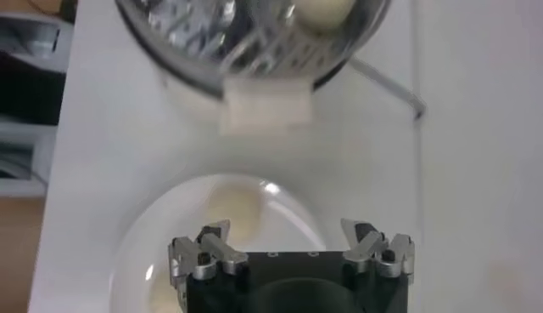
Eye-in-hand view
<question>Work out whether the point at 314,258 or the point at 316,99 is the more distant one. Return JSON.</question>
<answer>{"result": "point at 316,99"}</answer>
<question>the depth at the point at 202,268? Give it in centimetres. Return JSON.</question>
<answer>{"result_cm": 13.9}</answer>
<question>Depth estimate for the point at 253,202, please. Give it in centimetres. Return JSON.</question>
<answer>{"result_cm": 42.9}</answer>
